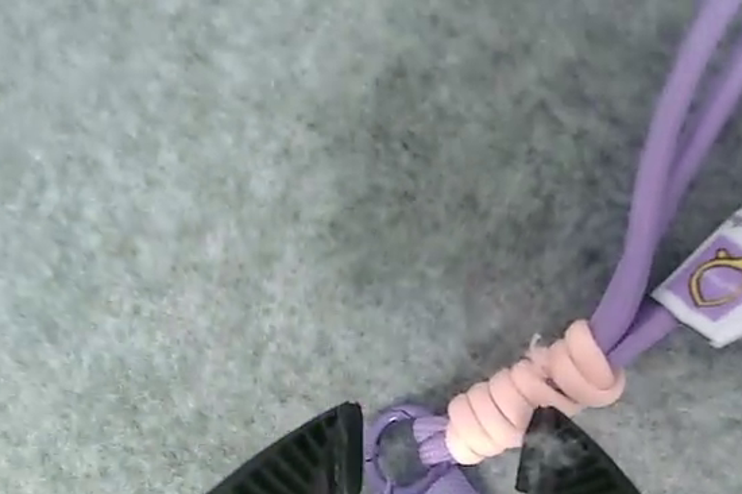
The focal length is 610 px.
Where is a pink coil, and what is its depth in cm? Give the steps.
Pixel: (533, 392)
Edges: (445, 430), (604, 356)
Apparent size = √((604 − 445)² + (430 − 356)²) = 175 px
Physical size ≈ 4.1 cm
Distance from the camera = focal length × physical size / apparent size = 610 × 4.1 / 175 = 14.3 cm
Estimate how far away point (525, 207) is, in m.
0.139
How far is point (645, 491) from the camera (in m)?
0.138
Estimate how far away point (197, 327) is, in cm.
17.1
